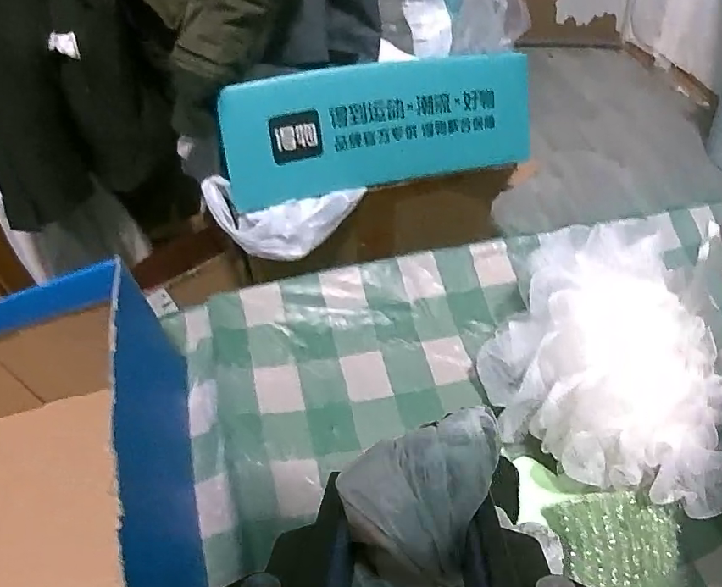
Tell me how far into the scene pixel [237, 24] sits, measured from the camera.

It's roughly 44.4cm from the lens.

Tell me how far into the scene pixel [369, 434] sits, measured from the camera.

It's roughly 31.9cm from the lens.

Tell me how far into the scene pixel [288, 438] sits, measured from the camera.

It's roughly 31.0cm from the lens.

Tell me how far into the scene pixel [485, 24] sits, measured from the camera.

It's roughly 54.8cm from the lens.

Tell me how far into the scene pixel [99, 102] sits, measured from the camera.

It's roughly 50.0cm from the lens.

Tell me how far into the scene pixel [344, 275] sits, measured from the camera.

It's roughly 38.6cm from the lens.

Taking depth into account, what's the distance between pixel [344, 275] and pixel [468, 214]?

approx 33.8cm

